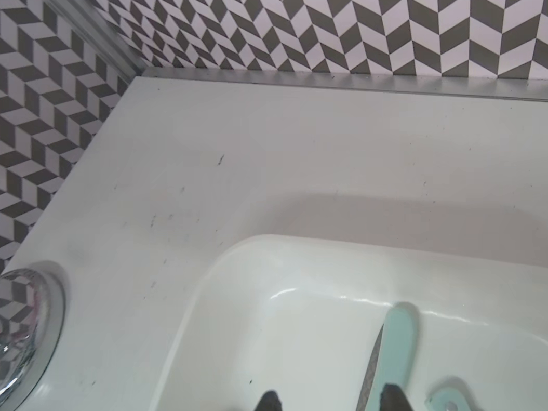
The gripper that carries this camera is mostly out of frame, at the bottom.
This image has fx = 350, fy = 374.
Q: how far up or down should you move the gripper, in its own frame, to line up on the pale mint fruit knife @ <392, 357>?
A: 96 millimetres down
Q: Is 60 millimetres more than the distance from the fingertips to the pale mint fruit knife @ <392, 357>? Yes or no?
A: No
